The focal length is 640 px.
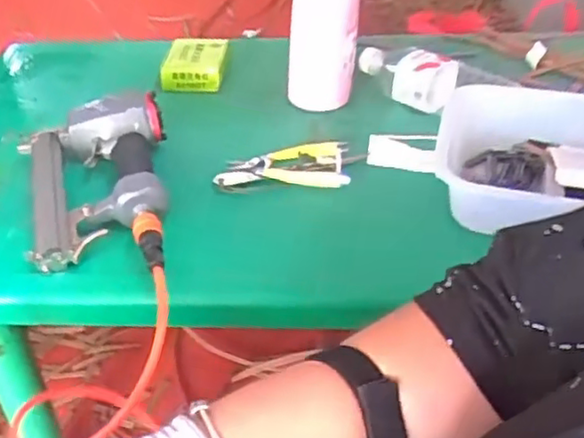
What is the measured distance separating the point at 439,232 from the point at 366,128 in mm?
214

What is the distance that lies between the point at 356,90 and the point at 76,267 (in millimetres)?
414

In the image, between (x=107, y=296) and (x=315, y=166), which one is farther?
(x=315, y=166)

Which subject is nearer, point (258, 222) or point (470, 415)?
point (470, 415)

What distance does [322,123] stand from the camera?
80.1 centimetres

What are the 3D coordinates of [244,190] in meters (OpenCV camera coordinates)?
(-0.050, -0.030, 0.676)

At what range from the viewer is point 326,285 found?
58.6cm

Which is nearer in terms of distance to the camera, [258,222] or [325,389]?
[325,389]

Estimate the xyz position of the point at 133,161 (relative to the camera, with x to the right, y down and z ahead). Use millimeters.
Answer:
(-170, -62, 676)

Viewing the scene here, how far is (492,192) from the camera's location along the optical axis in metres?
0.57

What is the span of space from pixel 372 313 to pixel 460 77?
0.31 meters

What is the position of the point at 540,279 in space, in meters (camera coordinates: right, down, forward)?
(0.124, 0.031, 0.342)

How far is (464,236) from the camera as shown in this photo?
607 mm

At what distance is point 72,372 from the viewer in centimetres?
107.7

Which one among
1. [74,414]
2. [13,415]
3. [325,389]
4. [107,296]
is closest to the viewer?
[325,389]

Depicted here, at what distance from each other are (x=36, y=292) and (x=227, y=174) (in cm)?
23.8

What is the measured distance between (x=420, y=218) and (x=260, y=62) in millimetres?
336

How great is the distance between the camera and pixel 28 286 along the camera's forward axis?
580mm

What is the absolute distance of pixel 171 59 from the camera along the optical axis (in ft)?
2.68

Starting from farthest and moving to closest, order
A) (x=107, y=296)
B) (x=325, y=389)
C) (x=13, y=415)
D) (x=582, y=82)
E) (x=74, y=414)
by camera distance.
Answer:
(x=74, y=414) → (x=582, y=82) → (x=13, y=415) → (x=107, y=296) → (x=325, y=389)

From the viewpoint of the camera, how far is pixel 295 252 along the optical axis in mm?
616

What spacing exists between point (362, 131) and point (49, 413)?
0.56m

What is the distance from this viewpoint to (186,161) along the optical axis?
722 mm
